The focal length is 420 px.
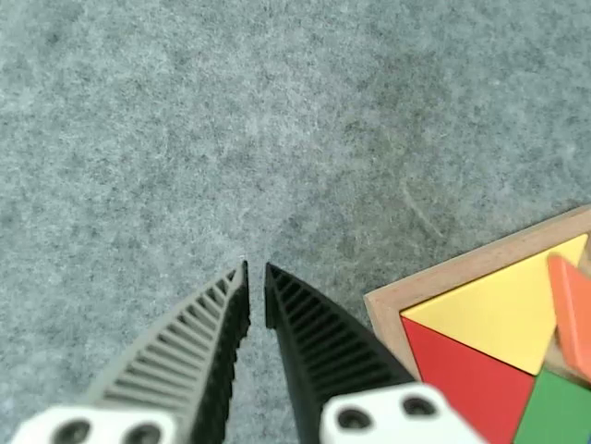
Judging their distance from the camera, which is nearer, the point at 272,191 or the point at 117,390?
the point at 117,390

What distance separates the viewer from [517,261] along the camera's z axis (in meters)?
0.185

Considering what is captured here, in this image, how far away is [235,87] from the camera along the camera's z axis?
17.6 cm

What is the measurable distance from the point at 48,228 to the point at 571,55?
240 millimetres

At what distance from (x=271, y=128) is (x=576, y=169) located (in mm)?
140

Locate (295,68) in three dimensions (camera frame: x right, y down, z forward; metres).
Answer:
(0.001, -0.067, 0.180)

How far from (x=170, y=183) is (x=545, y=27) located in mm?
184

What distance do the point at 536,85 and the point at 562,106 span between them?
0.052ft

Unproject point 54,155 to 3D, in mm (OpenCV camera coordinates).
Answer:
(-94, -27, 165)

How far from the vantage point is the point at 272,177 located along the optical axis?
176 mm

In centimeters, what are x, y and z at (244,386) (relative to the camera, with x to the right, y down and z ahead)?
(-2.0, 6.6, 17.1)

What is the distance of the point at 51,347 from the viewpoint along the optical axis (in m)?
0.162

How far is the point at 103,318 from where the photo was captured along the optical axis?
16.5cm

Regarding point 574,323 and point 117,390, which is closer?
point 117,390

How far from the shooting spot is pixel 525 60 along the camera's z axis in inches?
7.52

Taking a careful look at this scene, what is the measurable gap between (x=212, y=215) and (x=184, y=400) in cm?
9.9

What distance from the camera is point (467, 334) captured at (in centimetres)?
18.0

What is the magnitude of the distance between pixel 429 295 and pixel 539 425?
0.075 meters

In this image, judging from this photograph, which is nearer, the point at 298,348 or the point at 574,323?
the point at 298,348

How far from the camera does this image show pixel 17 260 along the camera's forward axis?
16.2cm

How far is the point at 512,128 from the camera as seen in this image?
7.45 inches
